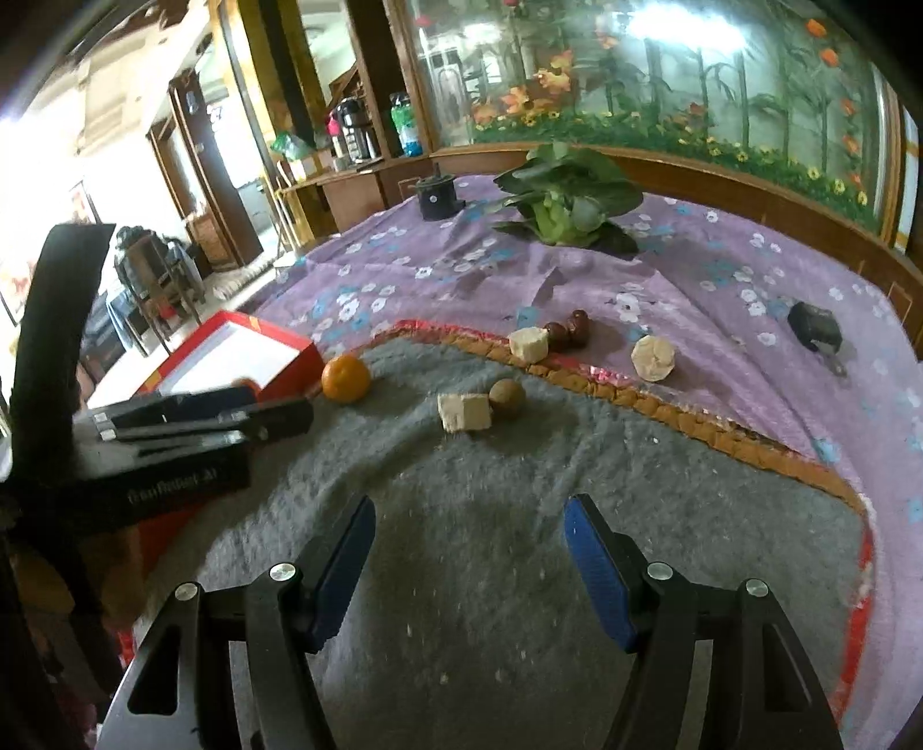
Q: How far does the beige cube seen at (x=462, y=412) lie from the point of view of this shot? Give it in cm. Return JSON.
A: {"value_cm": 18.7}
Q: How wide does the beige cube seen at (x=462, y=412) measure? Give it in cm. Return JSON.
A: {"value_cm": 1.9}
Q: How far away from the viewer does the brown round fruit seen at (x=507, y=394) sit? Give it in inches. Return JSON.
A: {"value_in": 7.5}
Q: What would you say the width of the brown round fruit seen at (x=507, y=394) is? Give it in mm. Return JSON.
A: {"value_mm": 20}
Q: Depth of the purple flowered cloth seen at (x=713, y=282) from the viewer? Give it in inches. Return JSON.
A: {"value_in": 10.7}
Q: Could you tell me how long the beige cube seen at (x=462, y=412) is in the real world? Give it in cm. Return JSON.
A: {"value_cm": 2.7}
